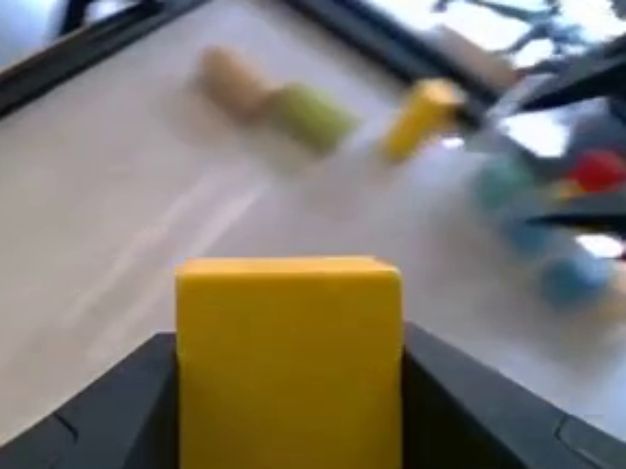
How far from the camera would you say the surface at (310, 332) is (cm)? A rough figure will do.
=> 9
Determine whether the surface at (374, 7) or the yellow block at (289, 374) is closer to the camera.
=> yellow block at (289, 374)
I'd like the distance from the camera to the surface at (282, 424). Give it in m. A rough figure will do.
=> 0.09
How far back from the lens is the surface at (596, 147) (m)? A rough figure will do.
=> 0.64
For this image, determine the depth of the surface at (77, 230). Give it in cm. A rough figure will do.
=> 40
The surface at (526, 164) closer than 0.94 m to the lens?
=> yes
